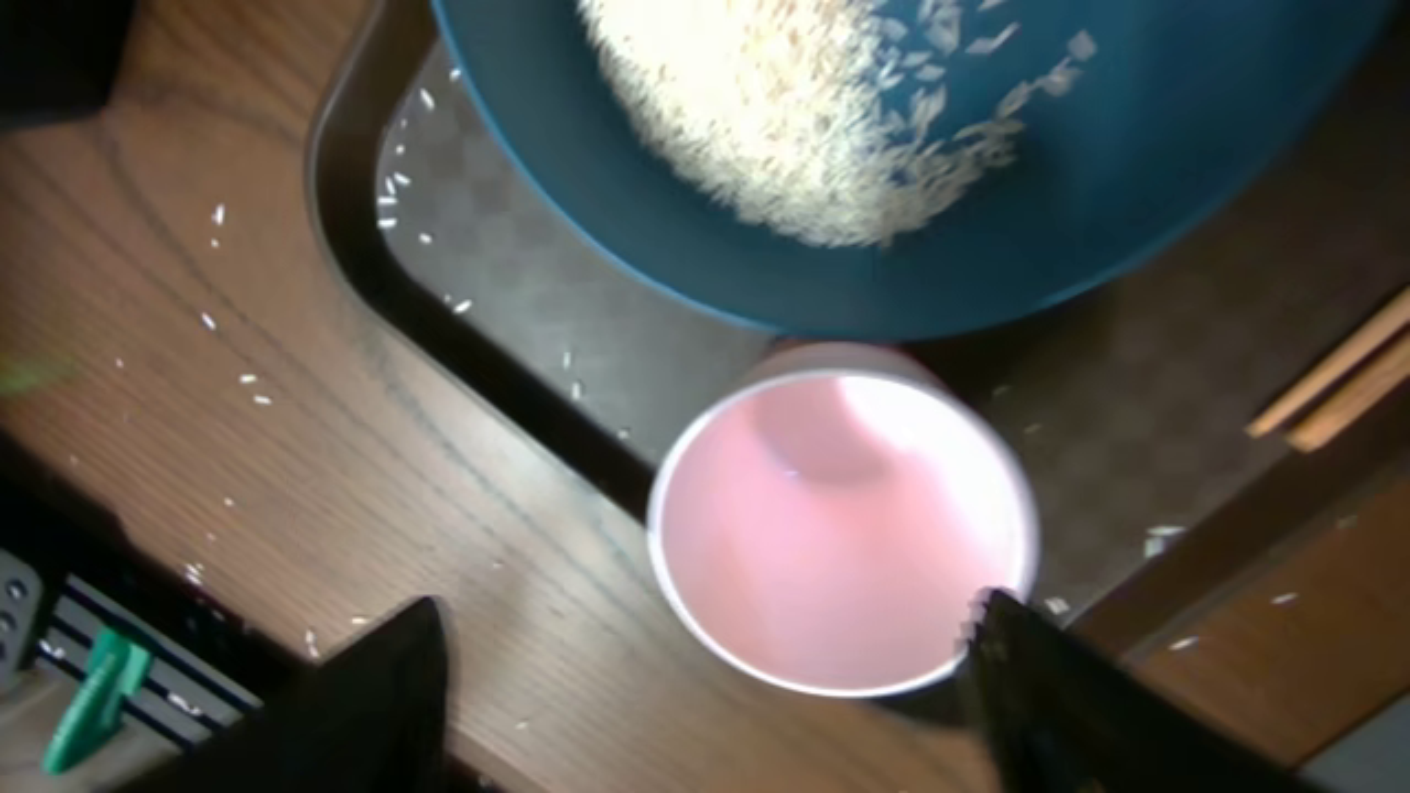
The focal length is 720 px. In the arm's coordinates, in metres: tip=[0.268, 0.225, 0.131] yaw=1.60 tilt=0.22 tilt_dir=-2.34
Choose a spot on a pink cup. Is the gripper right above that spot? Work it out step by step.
Pink cup: at (840, 516)
Where the gripper would land: (767, 390)
Gap right in the picture: about 0.023 m
Gap up in the picture: about -0.034 m
Picture right, in the arm's axes = (cos(yaw), sin(yaw)) = (cos(1.60), sin(1.60)) = (-0.029, 1.000)
Picture up, in the arm's axes = (-sin(yaw), cos(yaw)) = (-1.000, -0.029)
Move = gap right * picture right + gap up * picture up = 0.023 * (-0.029, 1.000) + (-0.034) * (-1.000, -0.029) = (0.033, 0.024) m
Goal = tip + move = (0.268, 0.225) + (0.033, 0.024) = (0.301, 0.249) m
Distance to move = sqrt(0.033^2 + 0.024^2) = 0.041 m
Lined up (within 0.02 m)? 0.041 >= 0.02, so no
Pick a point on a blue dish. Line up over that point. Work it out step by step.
Blue dish: at (1212, 78)
Where the gripper would land: (767, 390)
Gap right in the picture: about 0.097 m
Gap up in the picture: about 0.084 m
Picture right, in the arm's axes = (cos(yaw), sin(yaw)) = (cos(1.60), sin(1.60)) = (-0.029, 1.000)
Picture up, in the arm's axes = (-sin(yaw), cos(yaw)) = (-1.000, -0.029)
Move = gap right * picture right + gap up * picture up = 0.097 * (-0.029, 1.000) + 0.084 * (-1.000, -0.029) = (-0.087, 0.095) m
Goal = tip + move = (0.268, 0.225) + (-0.087, 0.095) = (0.181, 0.320) m
Distance to move = sqrt((-0.087)^2 + 0.095^2) = 0.129 m
Lined up already (within 0.02 m)? 0.129 >= 0.02, so no
